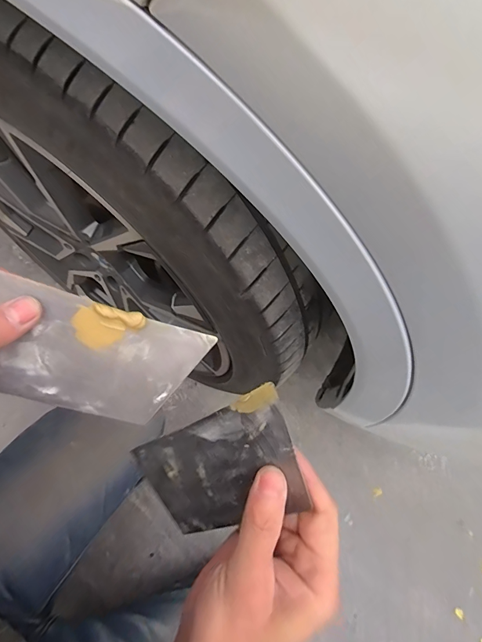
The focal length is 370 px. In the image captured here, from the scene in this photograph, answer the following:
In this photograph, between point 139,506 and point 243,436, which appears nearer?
point 243,436

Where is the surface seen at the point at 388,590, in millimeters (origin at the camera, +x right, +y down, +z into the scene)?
(271, 496, 710)

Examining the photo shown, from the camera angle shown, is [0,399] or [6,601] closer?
[6,601]

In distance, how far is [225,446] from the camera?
0.740ft

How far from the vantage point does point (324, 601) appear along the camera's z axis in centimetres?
19.4

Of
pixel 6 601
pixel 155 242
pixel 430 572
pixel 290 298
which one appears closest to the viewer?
pixel 155 242

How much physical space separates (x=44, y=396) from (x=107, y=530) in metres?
0.614

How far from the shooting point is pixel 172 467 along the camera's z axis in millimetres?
257

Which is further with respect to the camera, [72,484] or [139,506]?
[139,506]

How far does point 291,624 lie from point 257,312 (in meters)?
0.225

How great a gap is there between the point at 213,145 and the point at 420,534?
83.0cm

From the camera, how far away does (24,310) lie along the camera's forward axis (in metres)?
0.197

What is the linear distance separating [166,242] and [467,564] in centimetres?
83.0

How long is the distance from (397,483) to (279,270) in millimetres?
633

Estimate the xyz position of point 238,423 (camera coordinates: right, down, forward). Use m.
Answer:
(-0.002, 0.059, 0.214)

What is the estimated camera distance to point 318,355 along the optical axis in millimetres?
856

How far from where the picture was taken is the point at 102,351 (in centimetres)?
22.2

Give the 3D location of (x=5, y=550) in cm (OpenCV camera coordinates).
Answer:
(-24.9, 24.1, 39.1)

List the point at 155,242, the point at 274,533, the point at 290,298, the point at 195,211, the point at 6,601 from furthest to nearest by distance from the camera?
1. the point at 6,601
2. the point at 290,298
3. the point at 155,242
4. the point at 195,211
5. the point at 274,533

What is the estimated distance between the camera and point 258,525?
199 millimetres

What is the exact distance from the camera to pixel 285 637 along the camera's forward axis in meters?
0.191

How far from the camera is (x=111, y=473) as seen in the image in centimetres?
43.3

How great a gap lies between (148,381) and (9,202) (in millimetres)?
448
